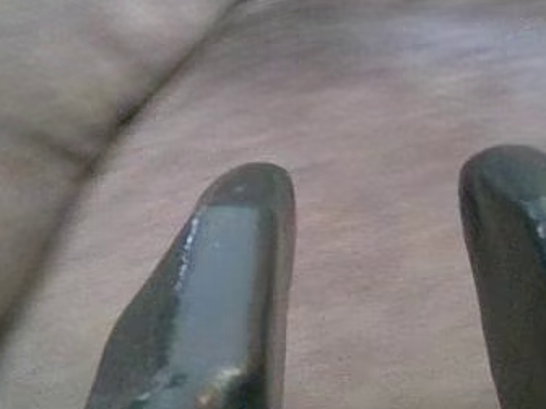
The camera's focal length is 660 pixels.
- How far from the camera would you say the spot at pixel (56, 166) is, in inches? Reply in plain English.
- The depth of the spot at pixel (56, 166) is 12.7 in.
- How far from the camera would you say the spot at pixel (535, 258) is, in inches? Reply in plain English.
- The depth of the spot at pixel (535, 258) is 2.6 in.
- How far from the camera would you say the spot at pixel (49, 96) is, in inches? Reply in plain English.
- The depth of the spot at pixel (49, 96) is 13.2 in.
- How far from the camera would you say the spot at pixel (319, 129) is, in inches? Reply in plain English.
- The depth of the spot at pixel (319, 129) is 13.4 in.
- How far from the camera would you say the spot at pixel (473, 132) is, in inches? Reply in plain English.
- The depth of the spot at pixel (473, 132) is 12.3 in.
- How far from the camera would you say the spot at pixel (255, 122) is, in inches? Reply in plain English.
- The depth of the spot at pixel (255, 122) is 14.1 in.
